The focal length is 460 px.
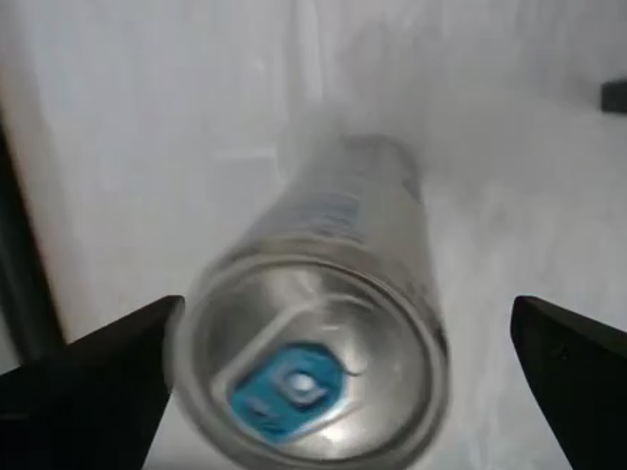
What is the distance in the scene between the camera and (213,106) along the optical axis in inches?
7.89

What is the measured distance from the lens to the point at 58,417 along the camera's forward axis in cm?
6.1

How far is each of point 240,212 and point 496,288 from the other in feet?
0.399

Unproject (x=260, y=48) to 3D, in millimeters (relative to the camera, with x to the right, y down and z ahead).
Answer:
(-22, -77, 189)

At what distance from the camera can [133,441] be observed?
8.2cm

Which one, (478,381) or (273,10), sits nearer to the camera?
(273,10)

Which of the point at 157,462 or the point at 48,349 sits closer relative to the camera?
the point at 48,349

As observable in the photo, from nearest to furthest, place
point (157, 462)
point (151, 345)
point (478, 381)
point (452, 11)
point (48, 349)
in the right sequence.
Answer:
point (151, 345), point (452, 11), point (478, 381), point (48, 349), point (157, 462)

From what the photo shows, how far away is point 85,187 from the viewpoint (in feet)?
0.740

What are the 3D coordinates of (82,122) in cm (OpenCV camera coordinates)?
(-11.0, -5.4, 21.4)

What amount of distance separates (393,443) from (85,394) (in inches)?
2.12

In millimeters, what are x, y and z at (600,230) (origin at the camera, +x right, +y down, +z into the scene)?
(119, -2, 190)

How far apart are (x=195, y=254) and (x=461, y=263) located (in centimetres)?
12.7

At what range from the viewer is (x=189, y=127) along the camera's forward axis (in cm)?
20.6

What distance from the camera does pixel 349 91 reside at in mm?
188

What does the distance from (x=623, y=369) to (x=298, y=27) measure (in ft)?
0.531

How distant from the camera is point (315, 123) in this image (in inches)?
7.69

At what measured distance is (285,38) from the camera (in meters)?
0.186

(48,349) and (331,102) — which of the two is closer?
(331,102)

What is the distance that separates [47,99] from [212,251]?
4.20 inches

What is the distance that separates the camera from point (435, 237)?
203 millimetres

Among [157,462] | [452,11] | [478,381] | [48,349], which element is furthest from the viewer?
[157,462]

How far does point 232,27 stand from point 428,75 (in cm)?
8.3
